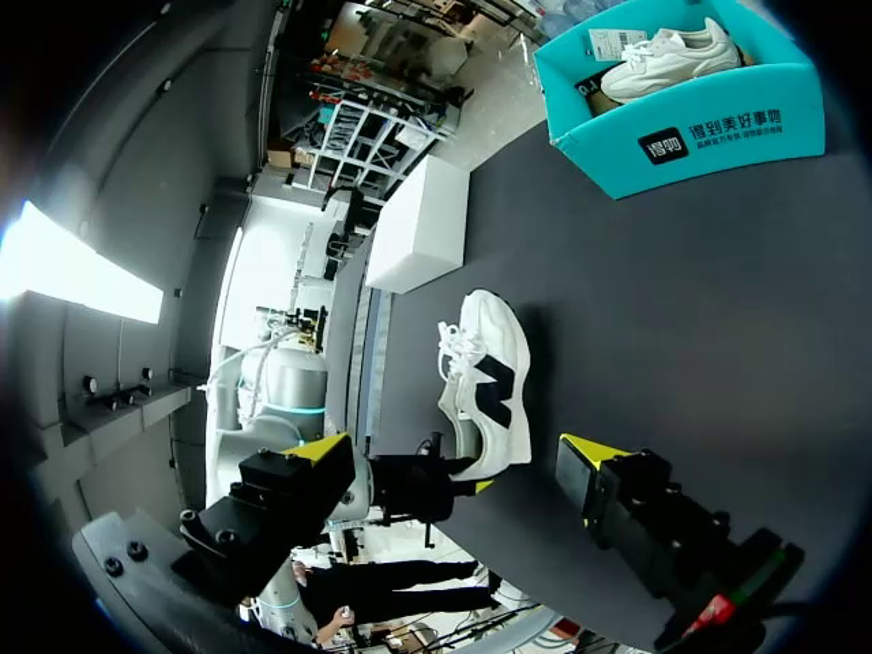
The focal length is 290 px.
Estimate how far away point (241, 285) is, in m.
3.549
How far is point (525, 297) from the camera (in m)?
0.506
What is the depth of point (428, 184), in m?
0.648
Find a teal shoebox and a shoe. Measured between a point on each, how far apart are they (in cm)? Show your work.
Teal shoebox: at (631, 135), depth ≈ 22.1 cm
Shoe: at (485, 350), depth ≈ 40.7 cm
Difference across the image ≈ 29.6 cm
Depth difference = 40.7 - 22.1 = 18.6 cm
Total distance = √(difference across the image² + depth difference²) = √(29.6² + 18.6²) = 35.0 cm
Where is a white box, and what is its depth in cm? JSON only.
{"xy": [423, 221], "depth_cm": 63.5}
